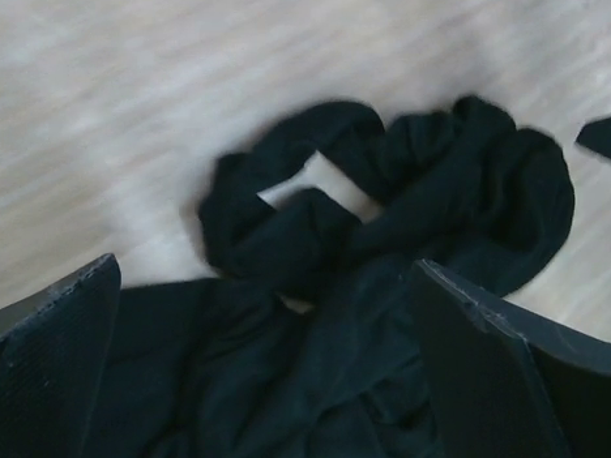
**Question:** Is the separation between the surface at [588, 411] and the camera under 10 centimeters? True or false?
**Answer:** True

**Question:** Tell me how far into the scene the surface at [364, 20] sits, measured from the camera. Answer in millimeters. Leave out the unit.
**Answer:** 302

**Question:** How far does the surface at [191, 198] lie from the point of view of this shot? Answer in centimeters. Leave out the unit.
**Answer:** 26.0

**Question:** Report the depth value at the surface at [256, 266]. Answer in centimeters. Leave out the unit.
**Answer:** 26.5

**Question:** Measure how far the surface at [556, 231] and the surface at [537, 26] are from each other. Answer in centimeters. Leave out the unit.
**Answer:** 15.5

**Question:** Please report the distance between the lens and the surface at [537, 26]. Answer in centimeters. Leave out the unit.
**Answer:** 36.5

